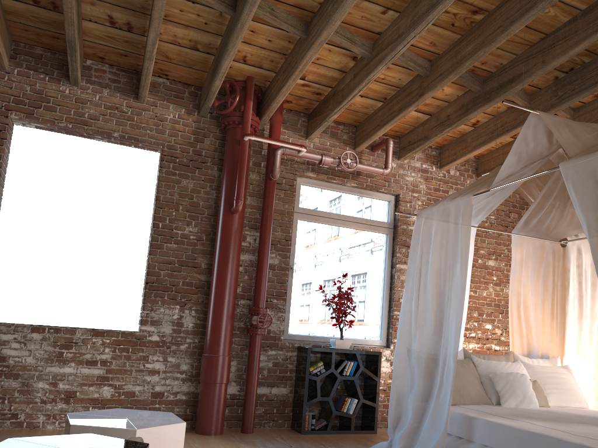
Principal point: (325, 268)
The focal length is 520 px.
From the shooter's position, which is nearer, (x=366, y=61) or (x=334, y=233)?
(x=366, y=61)

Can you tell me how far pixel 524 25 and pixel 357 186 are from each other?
103 inches

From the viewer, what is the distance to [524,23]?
3.60 m

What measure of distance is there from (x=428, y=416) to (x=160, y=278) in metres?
2.77

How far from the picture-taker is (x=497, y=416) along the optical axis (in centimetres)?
369

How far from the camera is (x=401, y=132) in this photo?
236 inches

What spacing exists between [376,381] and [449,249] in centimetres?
195

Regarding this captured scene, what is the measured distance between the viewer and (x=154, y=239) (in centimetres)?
493

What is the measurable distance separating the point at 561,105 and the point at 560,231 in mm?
1189

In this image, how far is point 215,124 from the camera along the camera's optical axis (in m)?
5.27

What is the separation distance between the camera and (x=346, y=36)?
4181mm

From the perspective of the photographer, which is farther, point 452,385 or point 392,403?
point 392,403

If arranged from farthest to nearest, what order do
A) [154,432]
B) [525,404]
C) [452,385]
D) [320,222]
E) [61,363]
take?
1. [320,222]
2. [61,363]
3. [525,404]
4. [452,385]
5. [154,432]

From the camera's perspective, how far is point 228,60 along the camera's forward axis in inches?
167

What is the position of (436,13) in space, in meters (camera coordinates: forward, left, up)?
(3.54, -0.76, 1.76)

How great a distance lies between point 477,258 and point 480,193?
109 inches

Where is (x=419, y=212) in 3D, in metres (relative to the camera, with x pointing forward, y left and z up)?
(4.52, -0.83, 0.49)

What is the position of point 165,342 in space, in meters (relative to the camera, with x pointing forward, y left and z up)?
(4.88, 1.51, -0.70)

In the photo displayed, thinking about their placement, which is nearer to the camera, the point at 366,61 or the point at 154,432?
the point at 154,432

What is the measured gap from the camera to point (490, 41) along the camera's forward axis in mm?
3849

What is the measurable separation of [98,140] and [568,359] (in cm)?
513

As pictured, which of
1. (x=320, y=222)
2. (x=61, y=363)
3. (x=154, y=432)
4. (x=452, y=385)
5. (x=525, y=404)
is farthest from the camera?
(x=320, y=222)

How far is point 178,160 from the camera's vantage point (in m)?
5.09
